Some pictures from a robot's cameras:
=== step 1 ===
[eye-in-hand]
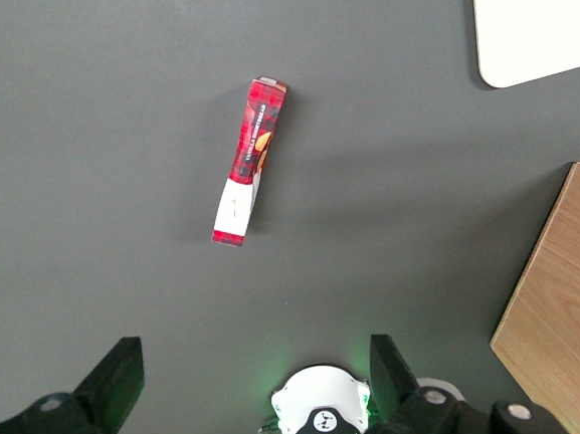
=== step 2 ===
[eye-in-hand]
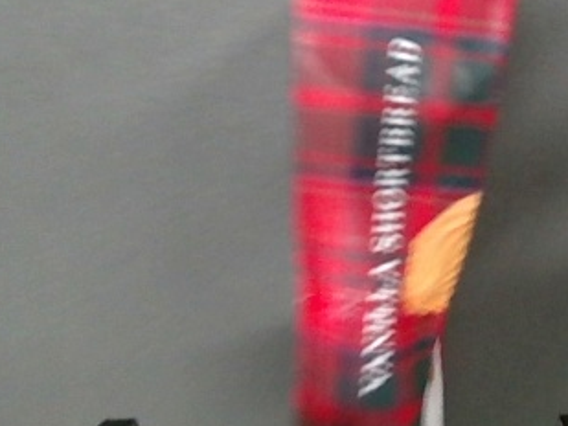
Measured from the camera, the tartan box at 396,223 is 137 mm away.
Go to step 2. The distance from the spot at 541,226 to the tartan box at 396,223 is 121 mm.
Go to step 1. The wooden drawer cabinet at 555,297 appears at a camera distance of 596 mm.
